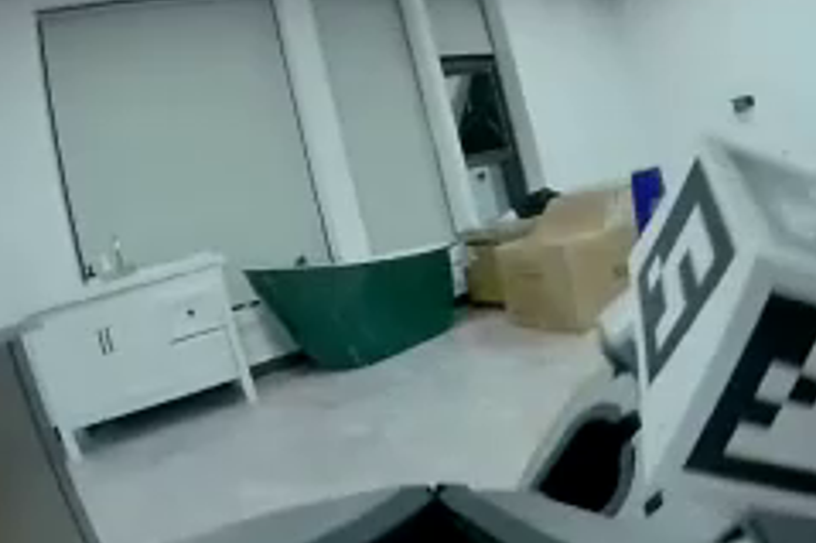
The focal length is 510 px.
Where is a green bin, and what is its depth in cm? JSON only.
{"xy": [356, 302], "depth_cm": 276.6}
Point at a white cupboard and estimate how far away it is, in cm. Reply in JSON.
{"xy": [138, 343], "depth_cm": 237.2}
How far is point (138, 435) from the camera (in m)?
2.41
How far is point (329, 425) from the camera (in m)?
2.08
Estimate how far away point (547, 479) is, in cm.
21.7
